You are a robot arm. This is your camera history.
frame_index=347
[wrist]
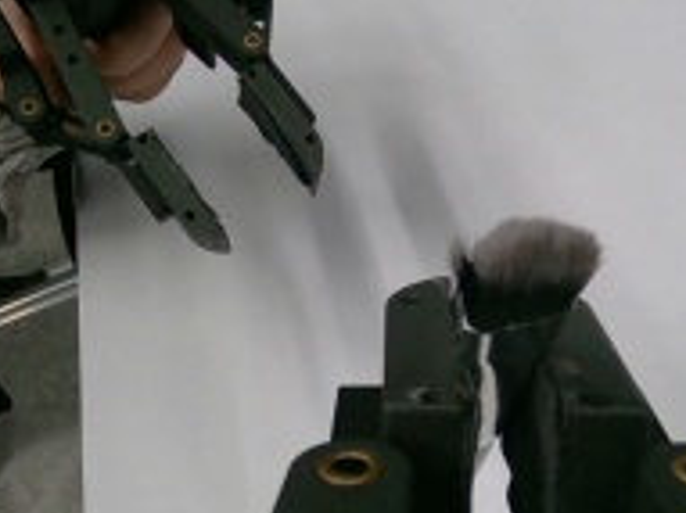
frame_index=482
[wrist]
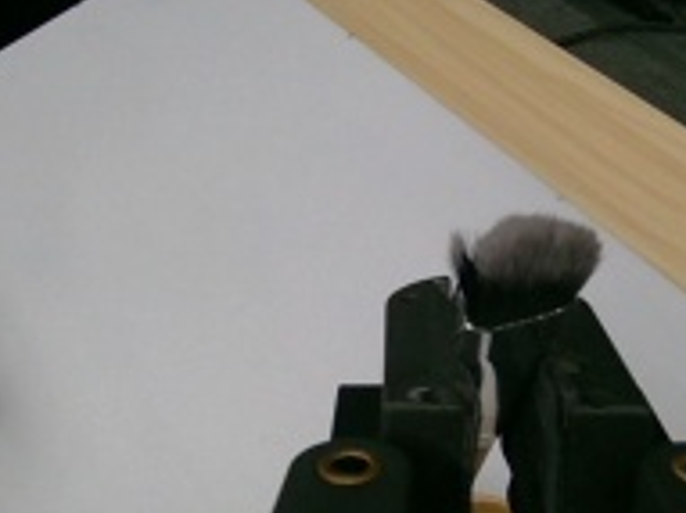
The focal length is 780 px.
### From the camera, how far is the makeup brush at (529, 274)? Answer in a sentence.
Relative to the camera, the makeup brush at (529, 274) sits at a depth of 9.0 centimeters.

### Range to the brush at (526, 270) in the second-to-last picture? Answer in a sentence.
The distance between the lens and the brush at (526, 270) in the second-to-last picture is 8.8 centimeters.

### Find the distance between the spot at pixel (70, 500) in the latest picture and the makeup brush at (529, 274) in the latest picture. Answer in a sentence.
Measured point to point, the spot at pixel (70, 500) in the latest picture and the makeup brush at (529, 274) in the latest picture are 35.6 centimeters apart.

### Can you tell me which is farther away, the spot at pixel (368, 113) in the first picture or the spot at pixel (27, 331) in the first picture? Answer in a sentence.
In terms of distance to the camera, between the spot at pixel (368, 113) in the first picture and the spot at pixel (27, 331) in the first picture the larger belongs to the spot at pixel (27, 331) in the first picture.

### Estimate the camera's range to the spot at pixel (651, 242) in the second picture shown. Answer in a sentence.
From where the picture was taken, the spot at pixel (651, 242) in the second picture shown is about 41.6 centimeters away.

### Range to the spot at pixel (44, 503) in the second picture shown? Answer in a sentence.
The camera sees the spot at pixel (44, 503) in the second picture shown at a depth of 39.1 centimeters.

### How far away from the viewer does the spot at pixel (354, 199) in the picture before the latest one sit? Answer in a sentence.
The spot at pixel (354, 199) in the picture before the latest one is at a depth of 34.1 centimeters.

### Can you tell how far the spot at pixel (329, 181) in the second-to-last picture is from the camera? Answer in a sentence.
In camera coordinates, the spot at pixel (329, 181) in the second-to-last picture has a depth of 35.4 centimeters.

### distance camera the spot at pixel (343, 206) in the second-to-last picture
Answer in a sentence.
The distance from the camera to the spot at pixel (343, 206) in the second-to-last picture is 34.0 centimeters.

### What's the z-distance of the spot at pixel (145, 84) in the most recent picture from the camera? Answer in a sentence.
The range from the camera to the spot at pixel (145, 84) in the most recent picture is 55.2 centimeters.

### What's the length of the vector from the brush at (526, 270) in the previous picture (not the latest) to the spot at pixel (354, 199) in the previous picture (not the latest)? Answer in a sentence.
The real-world distance between the brush at (526, 270) in the previous picture (not the latest) and the spot at pixel (354, 199) in the previous picture (not the latest) is approximately 25.5 centimeters.

